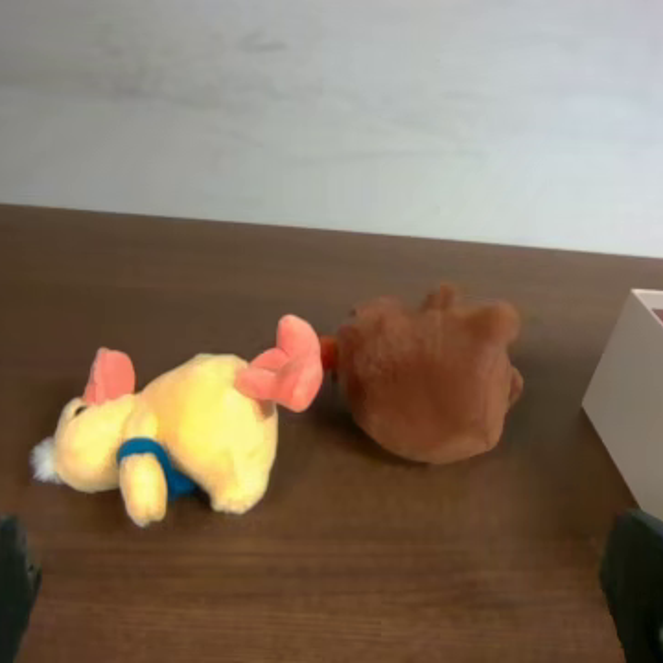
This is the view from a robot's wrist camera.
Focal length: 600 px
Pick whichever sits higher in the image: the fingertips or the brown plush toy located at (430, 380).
The brown plush toy located at (430, 380).
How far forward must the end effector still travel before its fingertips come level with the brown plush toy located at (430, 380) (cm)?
21.1 cm.
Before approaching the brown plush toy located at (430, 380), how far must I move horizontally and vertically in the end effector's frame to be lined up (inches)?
2.2 in to the right, 3.7 in down.
